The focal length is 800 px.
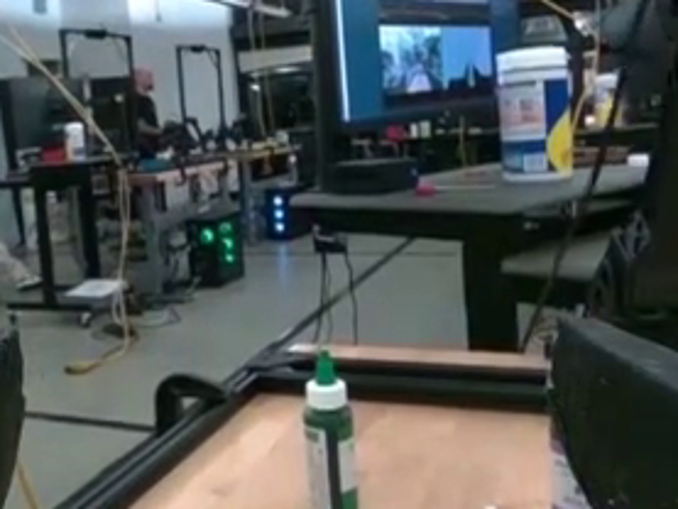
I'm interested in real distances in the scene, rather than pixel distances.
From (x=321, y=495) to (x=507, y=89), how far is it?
877 mm

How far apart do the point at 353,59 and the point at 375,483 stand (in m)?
0.783

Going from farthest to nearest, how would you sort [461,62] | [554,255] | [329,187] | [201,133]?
[201,133] → [461,62] → [329,187] → [554,255]

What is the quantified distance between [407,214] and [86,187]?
11.583 feet

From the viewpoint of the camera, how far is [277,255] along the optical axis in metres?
5.490

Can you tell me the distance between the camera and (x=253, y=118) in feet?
17.330

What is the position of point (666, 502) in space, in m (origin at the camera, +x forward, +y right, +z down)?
(0.090, 0.033, 0.025)

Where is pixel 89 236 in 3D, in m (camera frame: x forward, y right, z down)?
(4.529, -1.477, -0.105)

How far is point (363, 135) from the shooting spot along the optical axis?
1.354 metres

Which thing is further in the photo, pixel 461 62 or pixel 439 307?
pixel 439 307

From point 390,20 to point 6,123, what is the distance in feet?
12.048

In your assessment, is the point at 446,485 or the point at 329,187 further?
the point at 329,187

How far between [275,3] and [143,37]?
963 millimetres

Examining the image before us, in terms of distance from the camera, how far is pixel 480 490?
620 mm

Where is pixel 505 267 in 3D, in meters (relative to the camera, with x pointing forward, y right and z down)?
(1.132, 0.220, 0.016)

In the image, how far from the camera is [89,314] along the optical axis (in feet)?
14.304

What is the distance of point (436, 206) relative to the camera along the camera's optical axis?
47.55 inches

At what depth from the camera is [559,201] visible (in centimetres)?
115.1

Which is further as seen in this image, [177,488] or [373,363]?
[373,363]

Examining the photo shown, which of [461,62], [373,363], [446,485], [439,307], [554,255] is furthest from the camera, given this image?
[439,307]

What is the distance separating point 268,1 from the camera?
17.658ft

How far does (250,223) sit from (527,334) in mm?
4672

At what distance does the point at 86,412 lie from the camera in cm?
300.2
